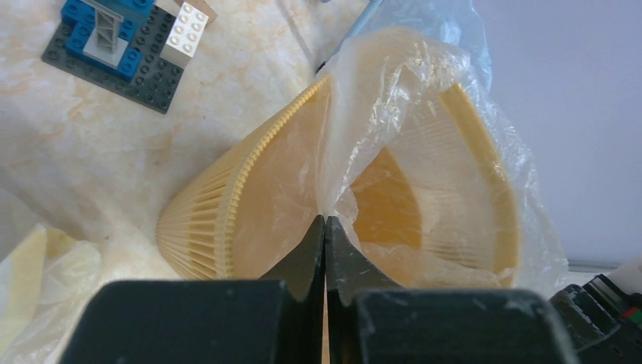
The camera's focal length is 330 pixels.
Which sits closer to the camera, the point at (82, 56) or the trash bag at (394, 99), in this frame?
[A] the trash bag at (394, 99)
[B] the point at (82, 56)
[A] the trash bag at (394, 99)

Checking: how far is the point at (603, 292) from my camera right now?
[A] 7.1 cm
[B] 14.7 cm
[B] 14.7 cm

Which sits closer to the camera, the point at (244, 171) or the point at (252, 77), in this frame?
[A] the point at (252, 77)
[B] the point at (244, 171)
[B] the point at (244, 171)

